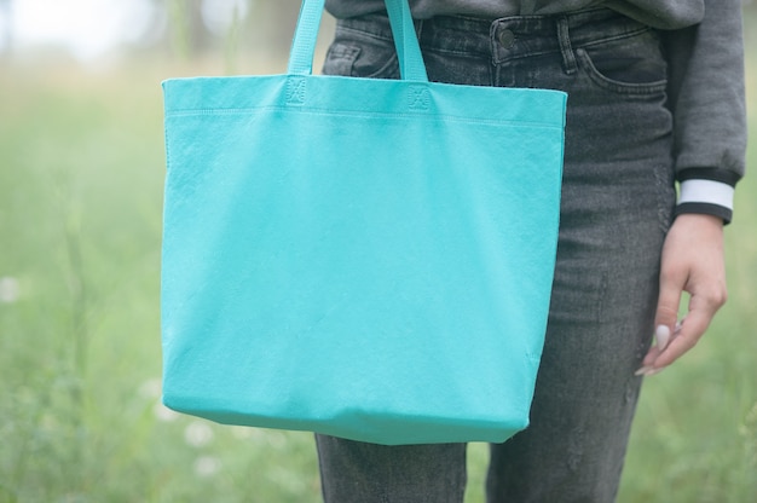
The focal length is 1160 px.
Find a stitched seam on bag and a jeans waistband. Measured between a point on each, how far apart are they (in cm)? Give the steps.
Stitched seam on bag: at (358, 114), depth ≈ 103.3 cm
Jeans waistband: at (508, 33), depth ≈ 112.4 cm
Offset in the image plane ≈ 16.9 cm
Depth offset = 112.4 - 103.3 = 9.1 cm
Total distance = √(offset in the image plane² + depth offset²) = √(16.9² + 9.1²) = 19.2 cm
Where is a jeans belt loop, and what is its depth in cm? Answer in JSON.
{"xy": [566, 46], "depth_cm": 113.7}
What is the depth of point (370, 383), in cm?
100.9
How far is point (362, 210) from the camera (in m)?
1.03
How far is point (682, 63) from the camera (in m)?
1.24
